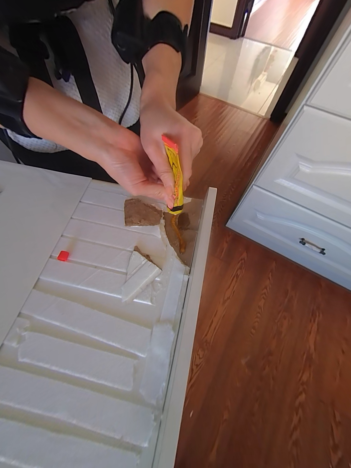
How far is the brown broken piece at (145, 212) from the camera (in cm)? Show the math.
Edges: (124, 212), (162, 212)
Real size ≈ 6.2 cm
Size in pixels = 162 − 124 = 38 px
Focal length ≈ 170 px
Distance from the camera = focal length × real size / size in pixels = 170 × 6.2 / 38 = 27.7 cm
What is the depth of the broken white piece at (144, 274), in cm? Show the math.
Edges: (156, 265), (122, 301)
Real size ≈ 6.8 cm
Size in pixels = √((156 − 122)² + (301 − 265)²) = 50 px
Distance from the camera = focal length × real size / size in pixels = 170 × 6.8 / 50 = 23.1 cm
